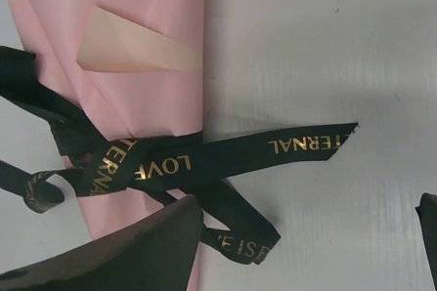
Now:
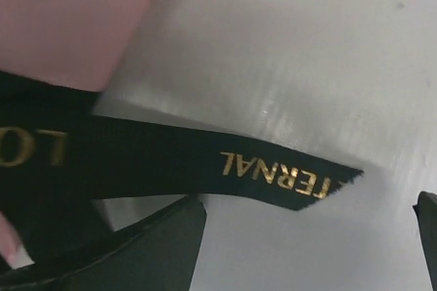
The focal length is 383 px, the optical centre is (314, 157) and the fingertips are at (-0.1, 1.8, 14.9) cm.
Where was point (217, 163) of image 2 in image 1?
[270, 148]
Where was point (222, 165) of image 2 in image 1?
[273, 148]
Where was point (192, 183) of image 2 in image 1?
[262, 162]
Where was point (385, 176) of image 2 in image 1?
[374, 118]
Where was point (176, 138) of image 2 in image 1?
[243, 142]
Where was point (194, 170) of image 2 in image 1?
[260, 155]
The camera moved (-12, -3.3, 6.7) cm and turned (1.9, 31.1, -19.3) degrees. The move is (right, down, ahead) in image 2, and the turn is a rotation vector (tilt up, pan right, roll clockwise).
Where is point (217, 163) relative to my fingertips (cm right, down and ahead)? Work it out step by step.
Match in image 1: (270, 148)
Lens distortion: small
With the camera's turn undone = (270, 148) rotated by (-1.9, -31.1, 19.3) degrees = (29, 101)
Disparity in x = 29 - 217 = -188 px
Pixels from centre = 29 - 314 = -285 px
Depth = (focal length × move right - pixels from centre × move ahead) / disparity = (383 × (-12) - (-285) × 6.7) / (-188) = (-4596 - (-1909.5)) / (-188) = -2686.5 / (-188) = 14.3 cm
Right of the camera = (x - centre x) × depth / focal length = (217 - 314) × 14.3 / 383 = -3.6 cm
Down from the camera = (y - centre y) × depth / focal length = (163 - 157) × 14.3 / 383 = 0.2 cm
From the fingertips = (right, down, depth) - fingertips = (-3.6, 0.2, 14.3) - (-0.1, 1.8, 14.9) = (-3.5, -1.6, -0.6) cm
Would the fingertips close on that exact spot? maybe
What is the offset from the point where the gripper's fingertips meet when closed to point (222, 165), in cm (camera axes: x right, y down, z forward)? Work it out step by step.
Match in image 1: (273, 148)
Lens distortion: small
With the camera's turn undone = (273, 148) rotated by (-1.9, -31.1, 19.3) degrees = (33, 103)
Disparity in x = 33 - 222 = -189 px
Pixels from centre = 33 - 314 = -281 px
Depth = (focal length × move right - pixels from centre × move ahead) / disparity = (383 × (-12) - (-281) × 6.7) / (-189) = (-4596 - (-1882.7)) / (-189) = -2713.3 / (-189) = 14.4 cm
Right of the camera = (x - centre x) × depth / focal length = (222 - 314) × 14.4 / 383 = -3.5 cm
Down from the camera = (y - centre y) × depth / focal length = (165 - 157) × 14.4 / 383 = 0.3 cm
From the fingertips = (right, down, depth) - fingertips = (-3.5, 0.3, 14.4) - (-0.1, 1.8, 14.9) = (-3.4, -1.5, -0.5) cm
Would the fingertips close on that exact spot? maybe
